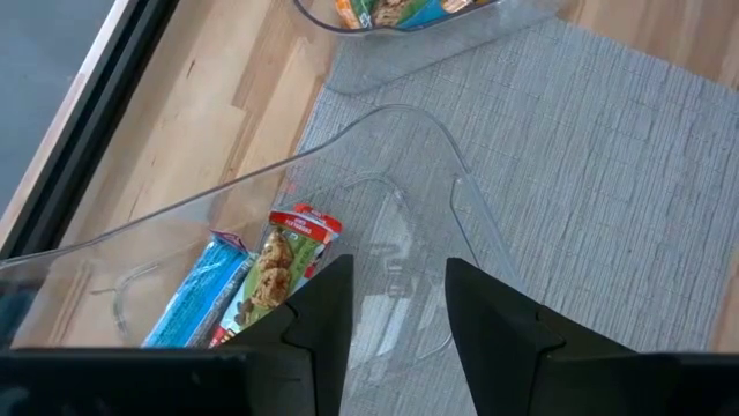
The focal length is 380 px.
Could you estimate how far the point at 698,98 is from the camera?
1.054 feet

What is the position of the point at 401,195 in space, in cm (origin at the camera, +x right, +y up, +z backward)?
(2.2, 1.2, -29.0)

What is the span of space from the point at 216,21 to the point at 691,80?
0.404 metres

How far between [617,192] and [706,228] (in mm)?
83

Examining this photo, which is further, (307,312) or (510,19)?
(510,19)

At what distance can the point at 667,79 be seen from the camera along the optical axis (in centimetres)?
32.1

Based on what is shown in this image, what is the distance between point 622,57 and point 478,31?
12.9 centimetres

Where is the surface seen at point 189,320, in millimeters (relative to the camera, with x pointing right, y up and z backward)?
(-117, -70, -239)

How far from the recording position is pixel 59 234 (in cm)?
26.0

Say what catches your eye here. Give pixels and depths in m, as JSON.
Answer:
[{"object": "blue bar", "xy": [199, 294], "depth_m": 0.243}, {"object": "red-tan bar", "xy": [277, 274], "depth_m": 0.239}]

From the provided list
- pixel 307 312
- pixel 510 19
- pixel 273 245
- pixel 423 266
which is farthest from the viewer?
pixel 510 19

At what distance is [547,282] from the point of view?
0.292 m

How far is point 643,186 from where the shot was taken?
0.308 meters

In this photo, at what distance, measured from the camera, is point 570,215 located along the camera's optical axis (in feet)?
0.983

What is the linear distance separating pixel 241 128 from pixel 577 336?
27.3 centimetres

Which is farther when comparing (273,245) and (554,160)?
(554,160)

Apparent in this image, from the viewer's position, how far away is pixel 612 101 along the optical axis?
0.314m

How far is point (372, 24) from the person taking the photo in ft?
0.934
